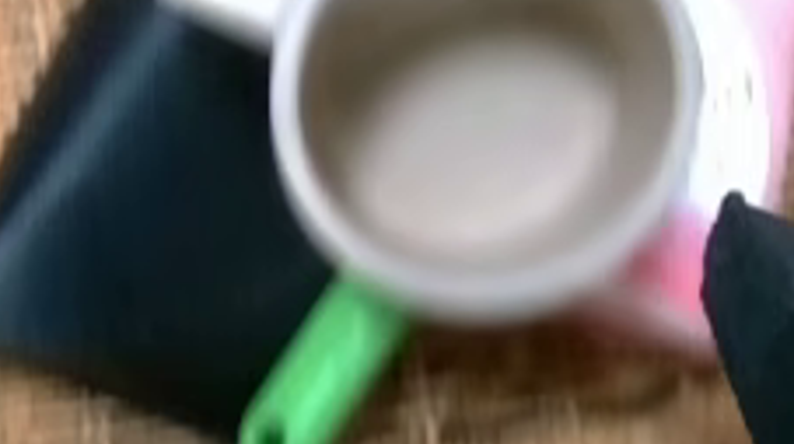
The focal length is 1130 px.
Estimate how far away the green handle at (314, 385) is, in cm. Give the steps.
Actual size ≈ 1.6 cm
Edge pixels: (279, 361), (357, 414)
Apparent size = √((357 - 279)² + (414 - 361)²) = 94 px
Distance = focal length · actual size / apparent size = 1130 · 1.6 / 94 = 19.2 cm
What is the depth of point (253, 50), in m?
0.183
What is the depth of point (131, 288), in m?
0.181
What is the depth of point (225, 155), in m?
0.183
